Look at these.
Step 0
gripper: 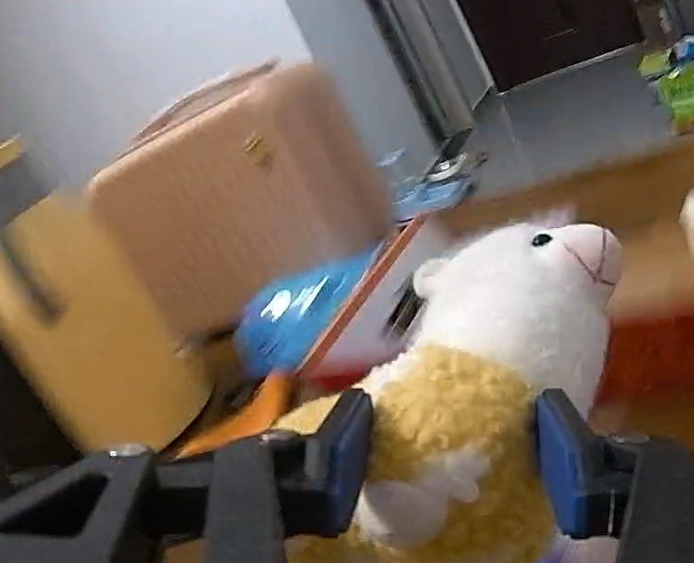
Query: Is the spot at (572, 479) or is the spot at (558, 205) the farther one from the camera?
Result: The spot at (558, 205).
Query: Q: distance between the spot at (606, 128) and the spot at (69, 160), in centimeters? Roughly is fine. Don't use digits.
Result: Two hundred eighty-seven centimetres.
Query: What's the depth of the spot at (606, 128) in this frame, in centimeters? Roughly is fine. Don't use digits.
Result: Three hundred twelve centimetres.
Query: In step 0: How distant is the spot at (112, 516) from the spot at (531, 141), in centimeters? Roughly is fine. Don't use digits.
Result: Three hundred fifty-nine centimetres.
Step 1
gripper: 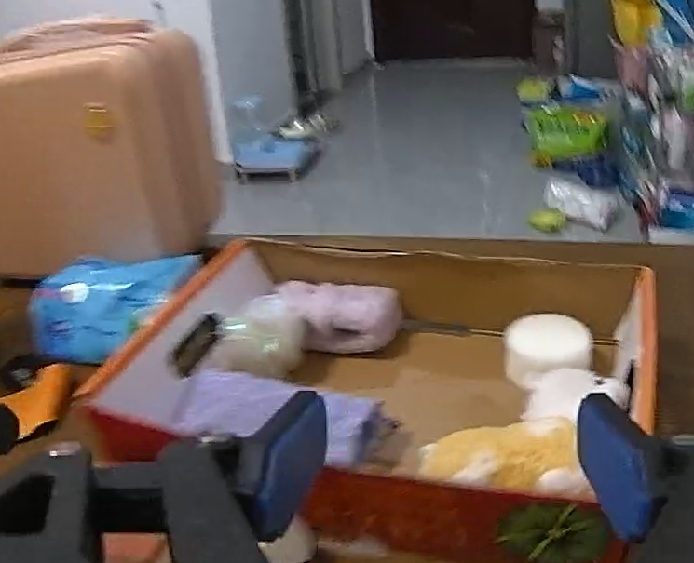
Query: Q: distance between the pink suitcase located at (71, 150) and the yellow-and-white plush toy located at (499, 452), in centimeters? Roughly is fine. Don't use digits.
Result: Forty-seven centimetres.
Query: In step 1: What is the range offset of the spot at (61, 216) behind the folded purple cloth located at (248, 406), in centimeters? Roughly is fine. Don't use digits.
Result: Twenty centimetres.
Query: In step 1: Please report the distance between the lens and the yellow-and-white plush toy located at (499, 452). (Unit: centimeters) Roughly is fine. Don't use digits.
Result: Thirty-five centimetres.
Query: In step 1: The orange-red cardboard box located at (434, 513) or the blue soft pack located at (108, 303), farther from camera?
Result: The blue soft pack.
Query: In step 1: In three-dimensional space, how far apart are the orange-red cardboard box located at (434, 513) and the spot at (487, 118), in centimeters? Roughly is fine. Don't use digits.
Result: Three hundred thirty-three centimetres.
